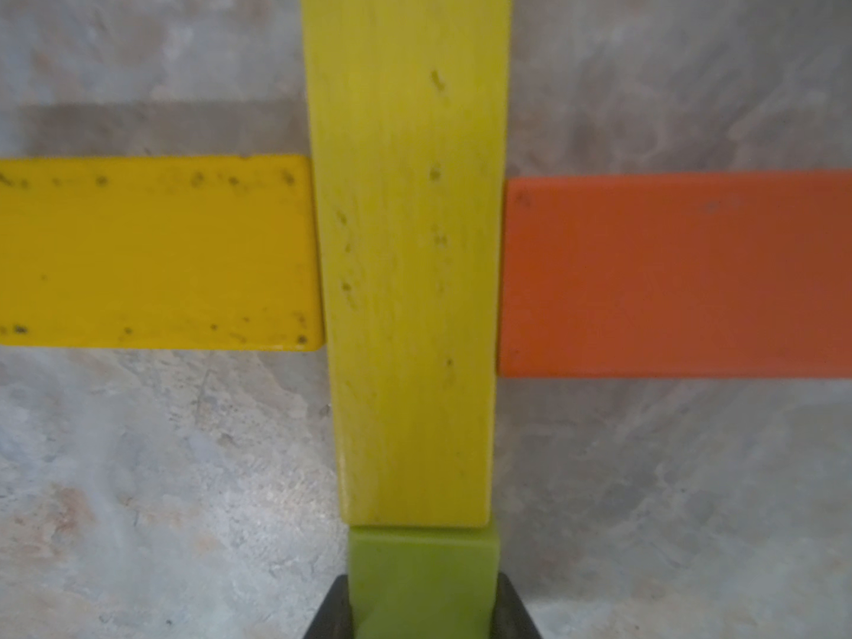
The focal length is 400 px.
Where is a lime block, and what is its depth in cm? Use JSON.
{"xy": [422, 607], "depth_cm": 7.9}
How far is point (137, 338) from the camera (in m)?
0.071
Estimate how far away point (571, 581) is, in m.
0.097
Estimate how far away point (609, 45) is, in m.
0.067
